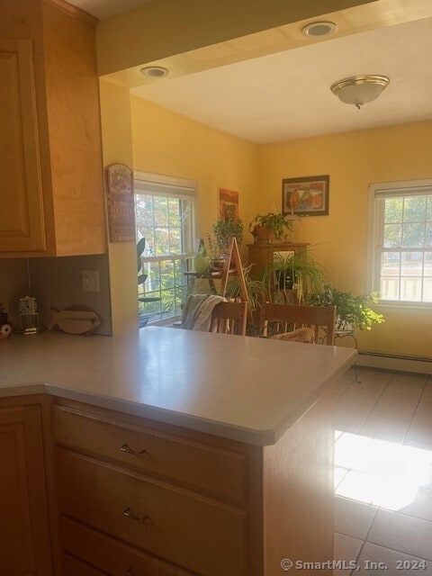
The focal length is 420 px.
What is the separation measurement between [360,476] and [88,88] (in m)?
2.47

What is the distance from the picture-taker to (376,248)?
4199mm

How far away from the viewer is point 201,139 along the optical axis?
363 centimetres

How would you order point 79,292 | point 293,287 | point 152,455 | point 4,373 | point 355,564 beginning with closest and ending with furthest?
point 152,455
point 4,373
point 355,564
point 79,292
point 293,287

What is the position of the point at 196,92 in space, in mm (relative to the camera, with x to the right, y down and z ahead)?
(-133, -1348, 2891)

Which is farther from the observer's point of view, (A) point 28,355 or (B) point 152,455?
(A) point 28,355

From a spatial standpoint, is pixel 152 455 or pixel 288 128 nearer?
pixel 152 455

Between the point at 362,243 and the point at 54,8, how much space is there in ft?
11.0

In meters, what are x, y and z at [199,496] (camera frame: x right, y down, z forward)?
(-0.04, 0.56, 1.12)

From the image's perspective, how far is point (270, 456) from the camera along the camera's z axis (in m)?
1.07

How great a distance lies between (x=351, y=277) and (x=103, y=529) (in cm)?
356

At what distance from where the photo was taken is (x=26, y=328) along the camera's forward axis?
2.15 m

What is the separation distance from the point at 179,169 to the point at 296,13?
1993 mm

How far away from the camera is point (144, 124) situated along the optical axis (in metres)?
3.02

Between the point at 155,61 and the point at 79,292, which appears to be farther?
the point at 79,292

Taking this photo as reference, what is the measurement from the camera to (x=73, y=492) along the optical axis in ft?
4.65

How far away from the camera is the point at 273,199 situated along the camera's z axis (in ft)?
15.0

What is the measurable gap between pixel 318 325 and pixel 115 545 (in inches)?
49.1

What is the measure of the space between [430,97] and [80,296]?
2927mm

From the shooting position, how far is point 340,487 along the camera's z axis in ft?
7.59

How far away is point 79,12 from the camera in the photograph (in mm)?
1787

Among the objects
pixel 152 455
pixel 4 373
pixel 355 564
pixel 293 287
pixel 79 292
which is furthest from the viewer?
pixel 293 287

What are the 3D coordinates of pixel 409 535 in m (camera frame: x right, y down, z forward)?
(0.90, 1.15, 1.95)
